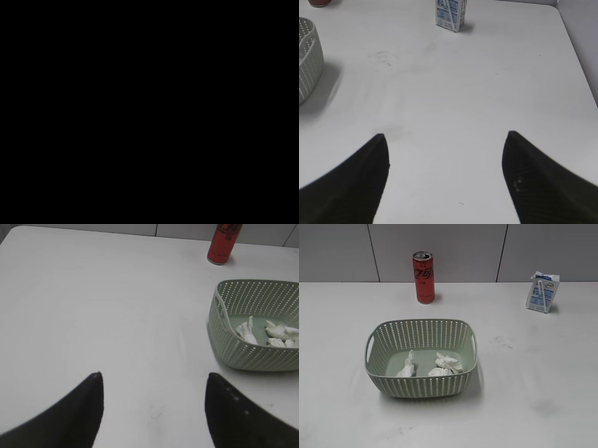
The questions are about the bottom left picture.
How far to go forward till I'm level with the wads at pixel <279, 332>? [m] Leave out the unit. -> 0.299
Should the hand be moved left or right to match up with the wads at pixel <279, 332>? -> right
